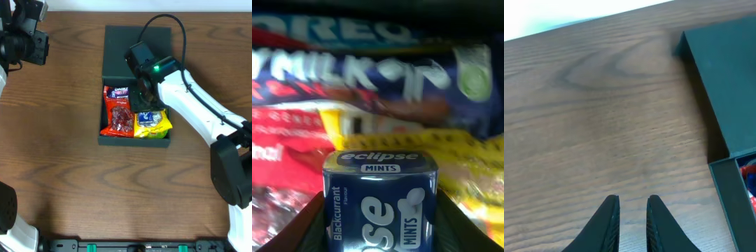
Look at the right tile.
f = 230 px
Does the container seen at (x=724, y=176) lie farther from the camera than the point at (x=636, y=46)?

Nope.

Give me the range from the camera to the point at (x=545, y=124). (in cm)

I'd estimate 35.6 cm.

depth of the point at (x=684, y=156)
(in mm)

Maybe 347 mm.

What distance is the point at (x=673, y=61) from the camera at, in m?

Estimated at 0.386 m.

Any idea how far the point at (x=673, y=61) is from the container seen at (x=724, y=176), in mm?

My estimate is 203 mm.

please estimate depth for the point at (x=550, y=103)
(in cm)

Maybe 36.5 cm.

